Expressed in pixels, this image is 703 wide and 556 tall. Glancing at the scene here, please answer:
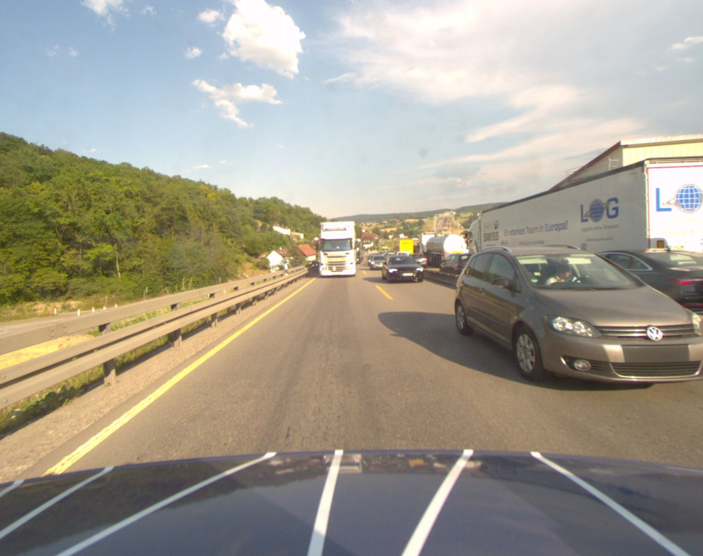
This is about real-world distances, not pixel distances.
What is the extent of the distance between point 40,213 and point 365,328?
78684 millimetres

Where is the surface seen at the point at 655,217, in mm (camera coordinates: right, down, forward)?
(8600, -1726, 11024)

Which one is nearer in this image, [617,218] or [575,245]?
[617,218]

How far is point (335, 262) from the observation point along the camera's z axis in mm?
26261

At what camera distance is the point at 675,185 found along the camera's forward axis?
1096 cm

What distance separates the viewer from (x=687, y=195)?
10999 mm

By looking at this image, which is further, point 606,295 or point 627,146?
point 627,146

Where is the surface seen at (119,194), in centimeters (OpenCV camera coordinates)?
(-4513, -1627, 7233)

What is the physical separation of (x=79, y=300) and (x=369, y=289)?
227ft

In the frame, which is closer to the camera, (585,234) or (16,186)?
(585,234)

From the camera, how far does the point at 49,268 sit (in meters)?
61.1

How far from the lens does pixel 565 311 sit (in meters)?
4.75

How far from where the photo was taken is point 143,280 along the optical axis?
73.4 metres

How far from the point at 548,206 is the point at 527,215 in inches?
75.5

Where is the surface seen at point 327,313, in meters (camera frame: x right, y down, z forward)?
(-0.68, 0.99, 10.89)

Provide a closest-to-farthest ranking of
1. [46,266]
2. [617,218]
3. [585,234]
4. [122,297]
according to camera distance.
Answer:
[617,218] → [585,234] → [46,266] → [122,297]

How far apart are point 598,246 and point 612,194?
1.77m

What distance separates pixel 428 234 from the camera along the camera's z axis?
4687 cm

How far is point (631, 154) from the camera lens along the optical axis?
27.1 meters

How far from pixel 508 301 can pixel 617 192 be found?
9.77m

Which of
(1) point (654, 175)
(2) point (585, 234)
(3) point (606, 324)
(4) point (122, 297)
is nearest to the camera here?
(3) point (606, 324)

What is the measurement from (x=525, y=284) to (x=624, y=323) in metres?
2.05

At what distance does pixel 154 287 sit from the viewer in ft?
247
